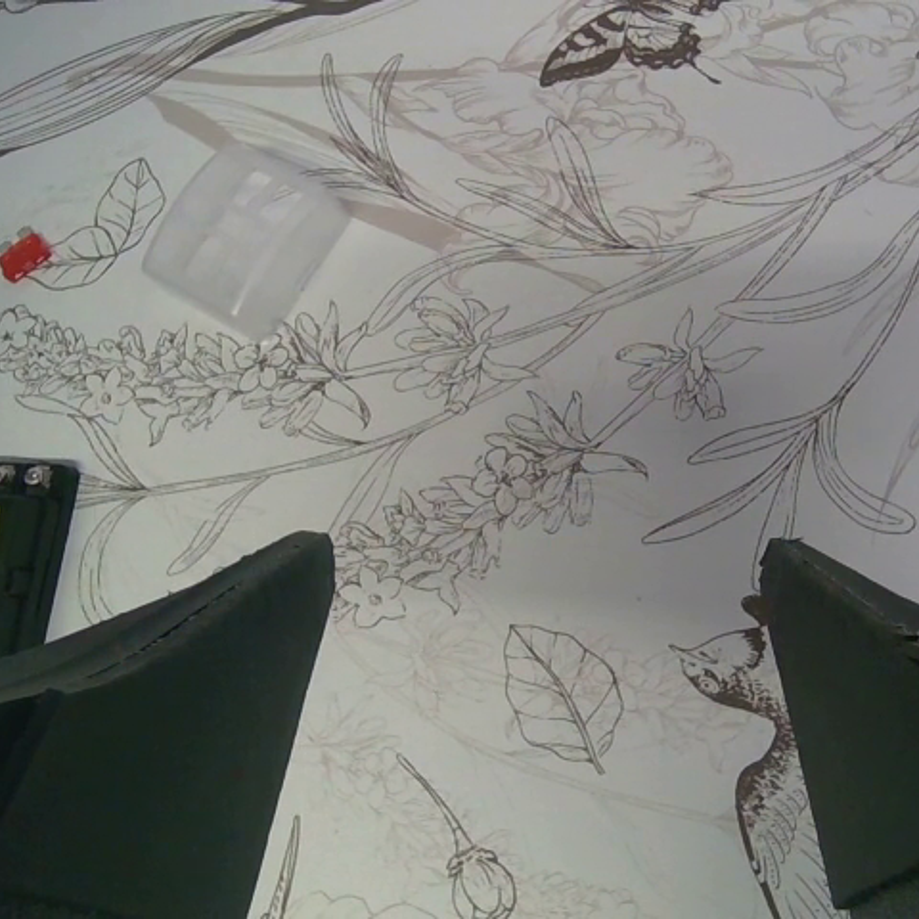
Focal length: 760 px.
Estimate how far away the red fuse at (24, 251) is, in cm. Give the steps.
True size ~ 1.9 cm
Edges: (2, 270), (41, 239)
Apparent size = sqrt((41 - 2)**2 + (270 - 239)**2) = 50 px
Distance from the camera = focal length * true size / apparent size = 760 * 1.9 / 50 = 28.9 cm
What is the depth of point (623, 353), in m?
0.253
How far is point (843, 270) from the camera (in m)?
0.250
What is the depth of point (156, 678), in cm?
8.4
